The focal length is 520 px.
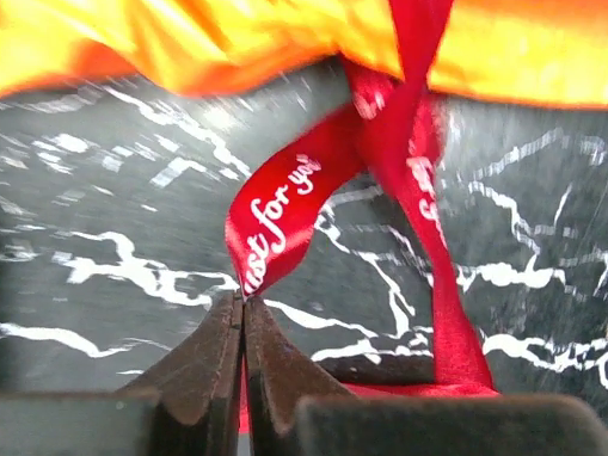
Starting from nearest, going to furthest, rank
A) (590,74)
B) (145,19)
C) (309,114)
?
(145,19)
(590,74)
(309,114)

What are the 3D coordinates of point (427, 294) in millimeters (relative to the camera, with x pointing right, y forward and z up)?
(54, 235, -29)

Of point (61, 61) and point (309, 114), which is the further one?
point (309, 114)

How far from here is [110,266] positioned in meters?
0.229

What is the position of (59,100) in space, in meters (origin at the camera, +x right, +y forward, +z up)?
(-0.105, 0.212, 0.055)

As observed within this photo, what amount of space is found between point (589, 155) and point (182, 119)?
168mm

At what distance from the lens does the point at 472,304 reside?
0.775ft

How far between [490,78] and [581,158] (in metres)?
0.069

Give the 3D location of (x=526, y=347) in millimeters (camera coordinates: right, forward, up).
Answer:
(99, 241, -54)

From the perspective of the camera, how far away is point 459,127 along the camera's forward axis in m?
0.219

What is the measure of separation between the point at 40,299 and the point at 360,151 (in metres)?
0.163

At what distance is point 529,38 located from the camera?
0.177m

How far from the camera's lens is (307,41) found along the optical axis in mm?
164

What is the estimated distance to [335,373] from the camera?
242 millimetres

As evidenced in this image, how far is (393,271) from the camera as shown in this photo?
23.2cm

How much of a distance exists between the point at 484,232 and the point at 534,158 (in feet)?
0.117

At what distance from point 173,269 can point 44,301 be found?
65 millimetres

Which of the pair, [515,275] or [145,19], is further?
[515,275]

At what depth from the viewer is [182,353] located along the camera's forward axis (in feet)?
0.309

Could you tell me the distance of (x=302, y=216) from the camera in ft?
0.462

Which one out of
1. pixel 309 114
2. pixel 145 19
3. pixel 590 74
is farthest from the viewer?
pixel 309 114

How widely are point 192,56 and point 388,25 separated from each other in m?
0.061

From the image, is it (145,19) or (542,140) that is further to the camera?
(542,140)
